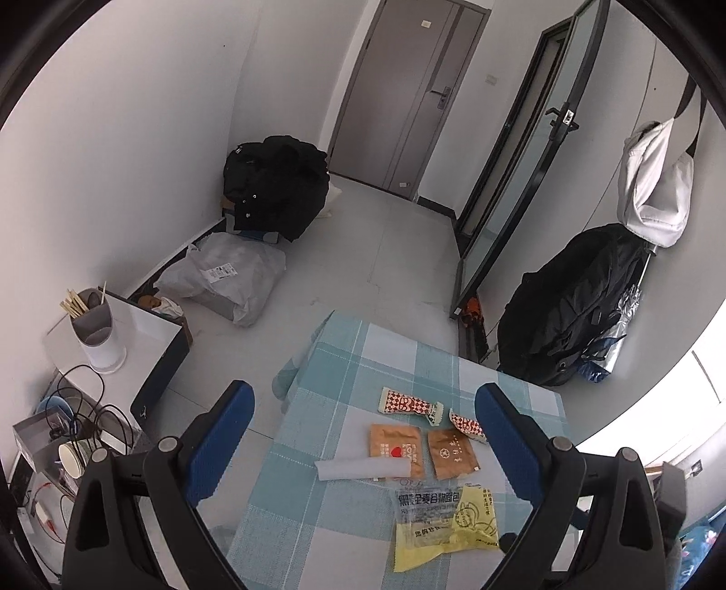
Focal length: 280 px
what depth is the surface at <516, 459> at
70 mm
Nearer to camera: the surface at <365, 494>, or the surface at <252, 276>?
The surface at <365, 494>
Please tell me the depth of the surface at <465, 139> as seen from the camera.
1880 mm
Which one's further back, the surface at <488, 336> or the surface at <487, 400>?
The surface at <488, 336>
depth of the surface at <542, 147>
791 mm
